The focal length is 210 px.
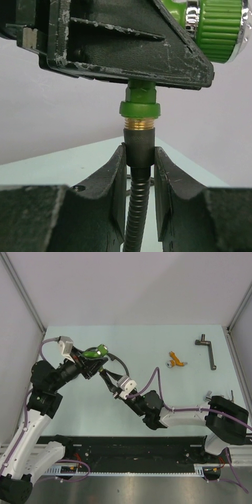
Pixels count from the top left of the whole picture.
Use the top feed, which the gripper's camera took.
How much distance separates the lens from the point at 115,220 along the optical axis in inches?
3.43

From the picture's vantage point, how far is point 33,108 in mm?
599

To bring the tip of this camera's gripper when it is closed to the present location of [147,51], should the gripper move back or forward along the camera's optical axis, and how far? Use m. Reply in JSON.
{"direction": "back", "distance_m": 0.033}

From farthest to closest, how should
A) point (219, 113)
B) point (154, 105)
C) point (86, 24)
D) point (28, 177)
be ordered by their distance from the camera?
point (219, 113)
point (28, 177)
point (154, 105)
point (86, 24)

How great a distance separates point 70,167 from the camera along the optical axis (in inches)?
23.41

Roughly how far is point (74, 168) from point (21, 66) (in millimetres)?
300

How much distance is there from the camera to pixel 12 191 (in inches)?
1.42

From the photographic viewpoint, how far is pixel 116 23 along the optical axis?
11.5cm

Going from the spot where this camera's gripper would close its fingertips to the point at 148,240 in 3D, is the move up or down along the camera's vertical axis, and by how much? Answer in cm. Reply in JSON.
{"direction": "down", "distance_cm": 22.5}

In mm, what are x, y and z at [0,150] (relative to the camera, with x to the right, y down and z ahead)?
(-347, 68, 594)

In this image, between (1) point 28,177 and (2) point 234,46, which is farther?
(1) point 28,177

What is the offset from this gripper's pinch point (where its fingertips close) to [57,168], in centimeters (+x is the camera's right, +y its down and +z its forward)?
(-19.9, 9.9, 43.3)

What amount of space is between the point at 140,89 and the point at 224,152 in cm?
62.1

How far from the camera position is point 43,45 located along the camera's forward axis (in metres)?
0.110

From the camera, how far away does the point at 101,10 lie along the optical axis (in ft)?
0.376

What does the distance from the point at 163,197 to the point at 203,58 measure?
78 millimetres

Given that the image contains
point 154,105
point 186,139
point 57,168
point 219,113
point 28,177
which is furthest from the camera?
point 186,139

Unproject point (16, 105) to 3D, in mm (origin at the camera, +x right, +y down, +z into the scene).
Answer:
(-290, -55, 567)

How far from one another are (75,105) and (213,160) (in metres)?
0.500

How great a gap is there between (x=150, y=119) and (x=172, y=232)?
0.078m

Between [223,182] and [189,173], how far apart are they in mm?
117

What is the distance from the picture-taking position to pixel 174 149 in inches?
31.53

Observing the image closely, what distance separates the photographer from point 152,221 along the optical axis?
0.472 m

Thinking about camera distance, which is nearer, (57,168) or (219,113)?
(57,168)

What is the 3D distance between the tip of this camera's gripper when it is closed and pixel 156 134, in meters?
0.731

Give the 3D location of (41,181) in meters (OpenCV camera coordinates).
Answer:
(-0.209, 0.138, 0.527)

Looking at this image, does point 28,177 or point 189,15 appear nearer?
point 189,15
